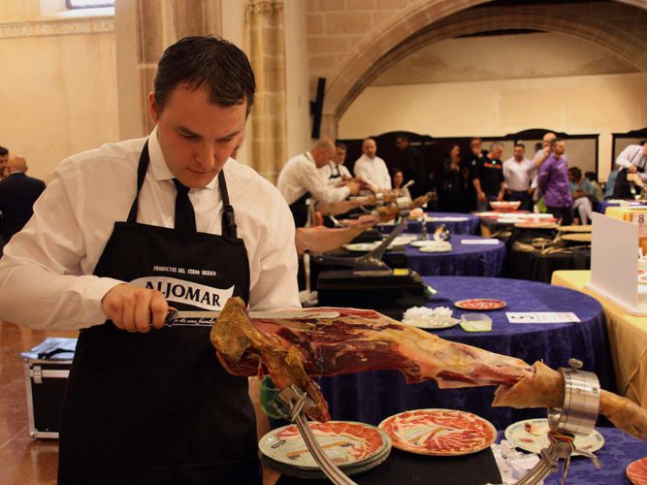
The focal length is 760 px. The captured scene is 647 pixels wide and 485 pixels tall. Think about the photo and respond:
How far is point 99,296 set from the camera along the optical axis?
1402 mm

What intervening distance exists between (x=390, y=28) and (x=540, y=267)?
7.07m

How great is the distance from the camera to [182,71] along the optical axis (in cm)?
148

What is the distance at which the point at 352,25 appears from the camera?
11.9m

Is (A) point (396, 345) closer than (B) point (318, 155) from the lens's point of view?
Yes

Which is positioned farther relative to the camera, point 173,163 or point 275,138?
point 275,138

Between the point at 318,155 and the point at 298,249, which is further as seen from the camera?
the point at 318,155

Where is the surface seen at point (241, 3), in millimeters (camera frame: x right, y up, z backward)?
(-797, 2312, -7361)

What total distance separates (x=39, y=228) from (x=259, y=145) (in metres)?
7.56

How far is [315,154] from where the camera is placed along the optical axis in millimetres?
6824

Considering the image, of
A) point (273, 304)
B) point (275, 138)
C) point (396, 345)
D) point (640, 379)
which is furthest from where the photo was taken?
point (275, 138)

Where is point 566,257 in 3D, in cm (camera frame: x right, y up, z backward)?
(180, -11, -568)

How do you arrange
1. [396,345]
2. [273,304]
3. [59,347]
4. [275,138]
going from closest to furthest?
[396,345] < [273,304] < [59,347] < [275,138]

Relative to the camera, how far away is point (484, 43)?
1770 centimetres

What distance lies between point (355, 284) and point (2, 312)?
1.97 meters

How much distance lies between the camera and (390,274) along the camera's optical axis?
3401mm

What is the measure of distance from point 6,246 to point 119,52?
335 centimetres

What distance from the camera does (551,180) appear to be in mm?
10268

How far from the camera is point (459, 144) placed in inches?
684

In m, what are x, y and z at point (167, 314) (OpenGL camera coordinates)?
(-0.27, -0.13, -1.33)

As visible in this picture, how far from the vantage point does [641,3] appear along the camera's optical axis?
39.5 feet

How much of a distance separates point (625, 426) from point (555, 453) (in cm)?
13

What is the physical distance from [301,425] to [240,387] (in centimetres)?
54
